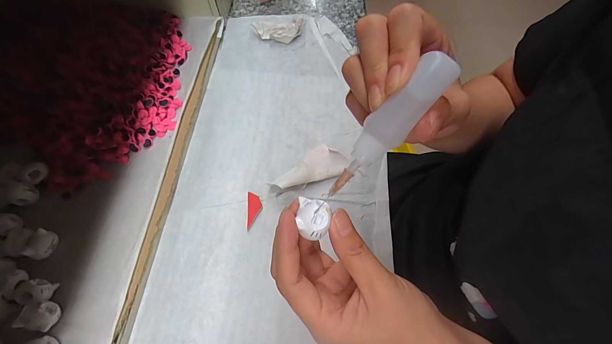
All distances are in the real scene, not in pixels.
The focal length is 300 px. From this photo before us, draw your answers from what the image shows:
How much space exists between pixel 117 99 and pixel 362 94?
0.973 feet

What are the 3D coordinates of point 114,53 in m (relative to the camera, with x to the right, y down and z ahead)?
(-0.236, -0.146, 0.372)

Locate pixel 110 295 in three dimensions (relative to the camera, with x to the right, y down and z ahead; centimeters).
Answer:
(-16.9, 10.7, 26.1)

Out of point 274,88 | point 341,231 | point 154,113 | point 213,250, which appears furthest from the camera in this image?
point 274,88

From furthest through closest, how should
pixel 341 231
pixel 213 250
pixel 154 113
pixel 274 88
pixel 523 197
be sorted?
pixel 274 88, pixel 154 113, pixel 213 250, pixel 523 197, pixel 341 231

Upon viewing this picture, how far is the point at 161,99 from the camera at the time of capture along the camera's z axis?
1.153 feet

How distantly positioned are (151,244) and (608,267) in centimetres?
34.0

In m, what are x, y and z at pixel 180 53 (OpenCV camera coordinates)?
(-0.163, -0.155, 0.394)

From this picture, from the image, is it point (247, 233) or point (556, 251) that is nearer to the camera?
point (556, 251)

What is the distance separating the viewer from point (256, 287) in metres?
0.28

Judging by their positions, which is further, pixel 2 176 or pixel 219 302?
pixel 2 176

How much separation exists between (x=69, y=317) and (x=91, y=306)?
0.71 inches

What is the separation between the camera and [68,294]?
0.873ft

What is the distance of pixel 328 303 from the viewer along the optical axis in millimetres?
171

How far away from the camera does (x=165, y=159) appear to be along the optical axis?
323 millimetres

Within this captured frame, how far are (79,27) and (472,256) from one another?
1.748 feet

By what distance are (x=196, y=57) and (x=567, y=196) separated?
405 mm

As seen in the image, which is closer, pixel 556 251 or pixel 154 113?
pixel 556 251

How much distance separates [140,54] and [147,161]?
0.15 meters

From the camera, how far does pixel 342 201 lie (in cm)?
31.8

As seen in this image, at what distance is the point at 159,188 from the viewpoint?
307 millimetres

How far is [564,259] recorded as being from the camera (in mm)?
188

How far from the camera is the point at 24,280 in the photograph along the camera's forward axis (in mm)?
263
